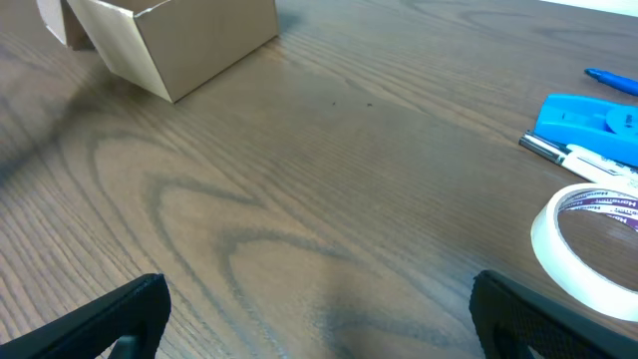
The actual distance between the spot at [484, 65] and the spot at [429, 194] is close to 22 cm.
From the spot at [284, 128] to the spot at [334, 75] it is 11 cm.
The distance from the camera to the spot at [284, 128] is 33 cm.
The spot at [185, 298] and the spot at [450, 116] sit about 29 cm from each other.
The range offset of the spot at [450, 116] beyond the spot at [185, 298] is 11 cm.
The camera sees the spot at [552, 23] at a depth of 44 cm.
Checking the spot at [429, 194] against the spot at [334, 75], the farther from the camera turns out to be the spot at [334, 75].
